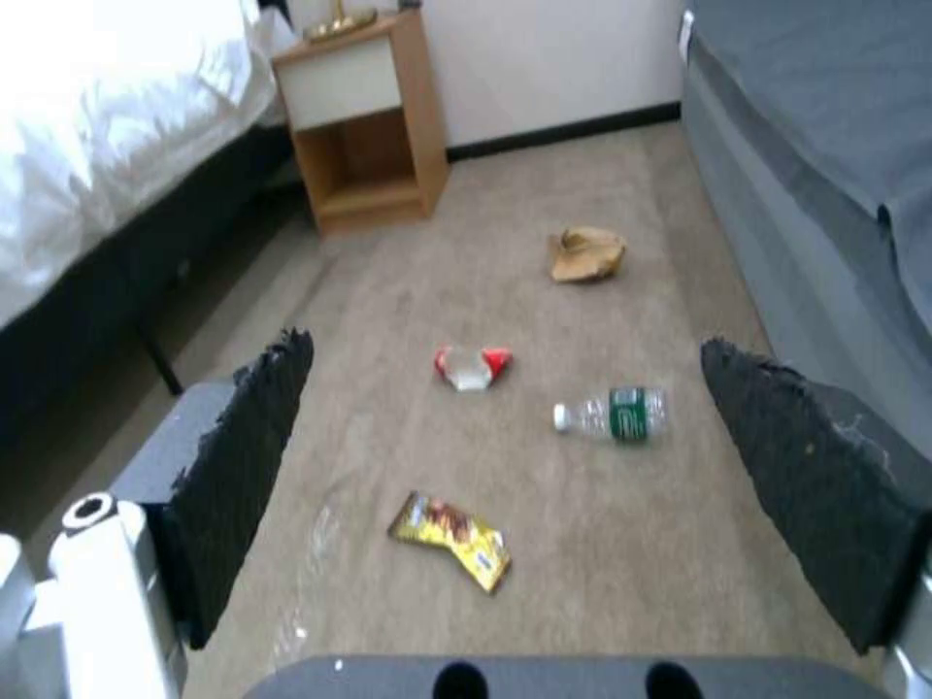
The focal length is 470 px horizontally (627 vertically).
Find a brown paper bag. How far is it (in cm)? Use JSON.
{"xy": [585, 253], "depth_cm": 108.6}
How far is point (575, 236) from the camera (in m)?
1.104
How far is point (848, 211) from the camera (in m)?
0.498
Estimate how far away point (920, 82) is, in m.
0.595
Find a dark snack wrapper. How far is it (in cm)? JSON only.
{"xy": [451, 537], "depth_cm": 69.7}
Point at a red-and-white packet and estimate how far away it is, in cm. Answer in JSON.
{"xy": [474, 366], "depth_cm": 92.6}
